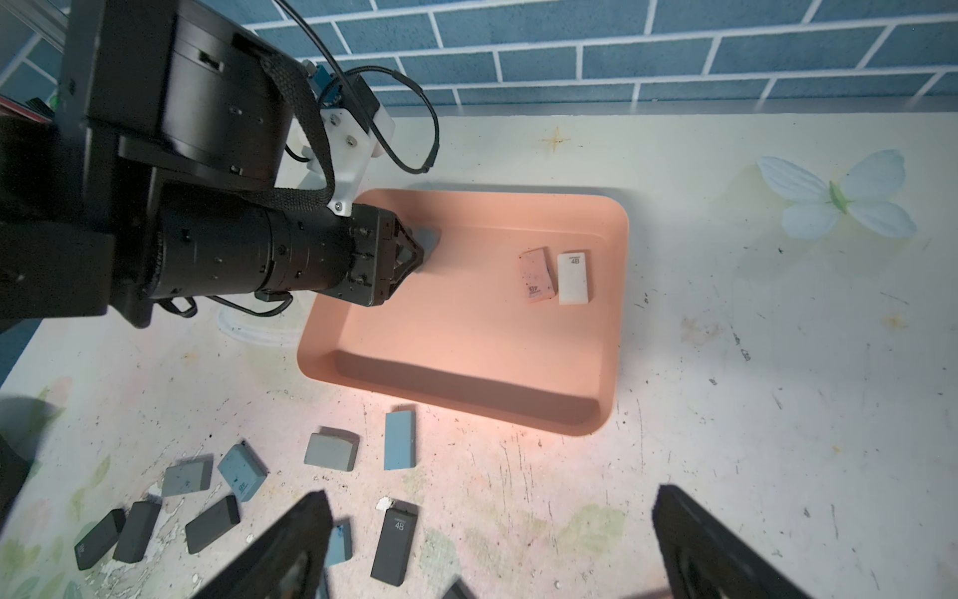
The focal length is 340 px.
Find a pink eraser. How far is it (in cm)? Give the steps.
Position in the image: (535, 275)
Edge pixels: (531, 249), (542, 300)
Apparent size = √((542 - 531)² + (300 - 249)²) = 52 px
True size ≈ 5.0 cm
Distance from the camera = focal length · true size / apparent size = 340 · 5.0 / 52 = 32.7 cm
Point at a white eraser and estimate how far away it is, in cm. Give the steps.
Position in the image: (573, 276)
Edge pixels: (571, 252), (574, 304)
Apparent size = √((574 - 571)² + (304 - 252)²) = 52 px
True size ≈ 4.7 cm
Distance from the camera = focal length · true size / apparent size = 340 · 4.7 / 52 = 30.7 cm
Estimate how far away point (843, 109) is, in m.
0.32
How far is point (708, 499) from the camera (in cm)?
23.8
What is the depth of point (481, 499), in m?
0.27
